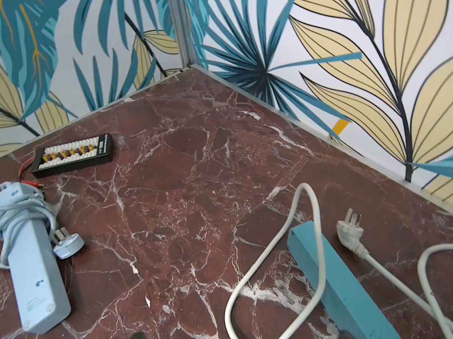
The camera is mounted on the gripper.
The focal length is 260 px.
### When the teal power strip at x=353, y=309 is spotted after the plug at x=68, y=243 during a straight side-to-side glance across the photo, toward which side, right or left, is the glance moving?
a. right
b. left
a

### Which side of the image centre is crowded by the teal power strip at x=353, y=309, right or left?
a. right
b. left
a

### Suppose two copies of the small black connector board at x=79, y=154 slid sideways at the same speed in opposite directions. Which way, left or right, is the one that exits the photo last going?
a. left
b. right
b

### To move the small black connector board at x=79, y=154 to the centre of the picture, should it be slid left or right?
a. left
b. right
b

